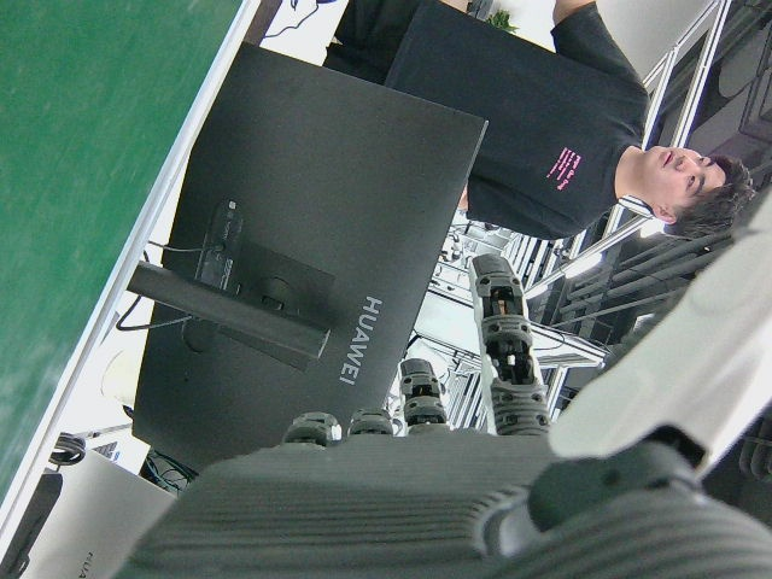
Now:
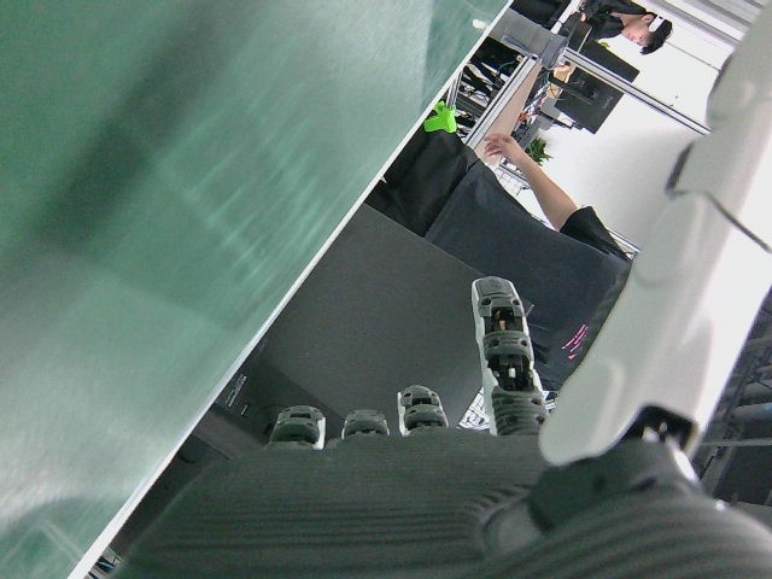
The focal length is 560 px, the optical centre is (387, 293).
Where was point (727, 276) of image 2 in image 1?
out of view
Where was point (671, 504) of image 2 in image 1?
on the gripper
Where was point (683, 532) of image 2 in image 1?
on the gripper
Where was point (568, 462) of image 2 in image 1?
on the gripper
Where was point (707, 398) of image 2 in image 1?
on the gripper
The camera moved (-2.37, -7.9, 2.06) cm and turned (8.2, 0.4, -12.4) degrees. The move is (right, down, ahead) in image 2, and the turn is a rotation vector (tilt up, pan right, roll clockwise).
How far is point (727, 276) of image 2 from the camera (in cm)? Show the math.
Same point in image 1: out of view, so can't triangulate
Estimated depth ≈ 7.2 cm
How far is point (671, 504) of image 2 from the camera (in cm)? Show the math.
Same point in image 1: it moves with the camera, so can't triangulate
Estimated depth ≈ 6.4 cm
